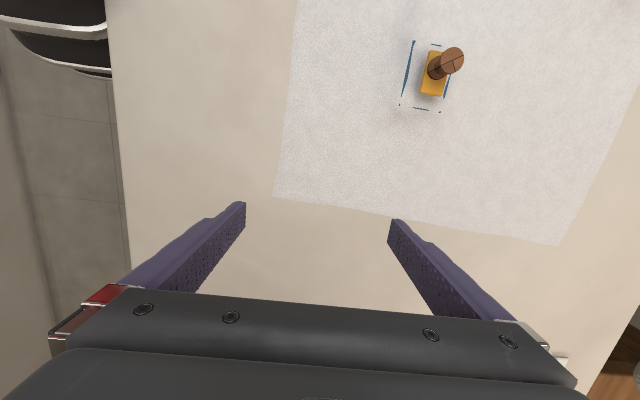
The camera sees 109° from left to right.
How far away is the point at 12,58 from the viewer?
102.0 cm

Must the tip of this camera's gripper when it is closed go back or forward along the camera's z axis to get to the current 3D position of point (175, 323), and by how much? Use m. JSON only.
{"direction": "back", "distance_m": 0.146}

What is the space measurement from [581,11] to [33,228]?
2172mm

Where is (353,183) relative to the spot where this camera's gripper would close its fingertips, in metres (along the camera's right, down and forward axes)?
(0.066, -0.052, 0.239)

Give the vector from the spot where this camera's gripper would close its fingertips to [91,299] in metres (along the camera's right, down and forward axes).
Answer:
(-0.075, 0.013, -0.130)

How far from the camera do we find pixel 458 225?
1.556 ft

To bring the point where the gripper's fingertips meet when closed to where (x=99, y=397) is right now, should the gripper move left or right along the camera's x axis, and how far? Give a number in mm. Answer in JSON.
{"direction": "left", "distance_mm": 40}

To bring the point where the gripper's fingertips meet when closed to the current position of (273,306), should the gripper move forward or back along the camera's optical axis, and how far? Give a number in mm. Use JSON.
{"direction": "back", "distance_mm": 136}

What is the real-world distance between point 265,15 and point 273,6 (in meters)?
0.018

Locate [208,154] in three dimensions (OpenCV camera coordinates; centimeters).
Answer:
(-20.6, -8.4, 42.7)

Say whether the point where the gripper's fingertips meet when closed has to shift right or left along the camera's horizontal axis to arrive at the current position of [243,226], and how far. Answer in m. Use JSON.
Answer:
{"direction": "left", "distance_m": 0.064}

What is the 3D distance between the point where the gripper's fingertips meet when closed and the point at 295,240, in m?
0.281

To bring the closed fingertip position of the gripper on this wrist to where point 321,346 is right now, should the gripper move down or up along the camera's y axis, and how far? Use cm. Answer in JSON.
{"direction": "down", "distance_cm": 1.8}

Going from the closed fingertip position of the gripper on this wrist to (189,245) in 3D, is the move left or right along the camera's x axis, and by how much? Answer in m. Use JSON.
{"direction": "left", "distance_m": 0.066}

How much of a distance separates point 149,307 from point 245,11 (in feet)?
1.493

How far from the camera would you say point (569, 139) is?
17.02 inches

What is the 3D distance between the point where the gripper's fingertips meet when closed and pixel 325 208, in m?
0.253

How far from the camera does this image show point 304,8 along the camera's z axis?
36.8 cm

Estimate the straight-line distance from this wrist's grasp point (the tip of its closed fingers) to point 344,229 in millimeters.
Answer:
273

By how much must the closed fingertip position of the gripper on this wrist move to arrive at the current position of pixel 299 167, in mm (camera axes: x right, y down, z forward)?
(-37, -82, 229)
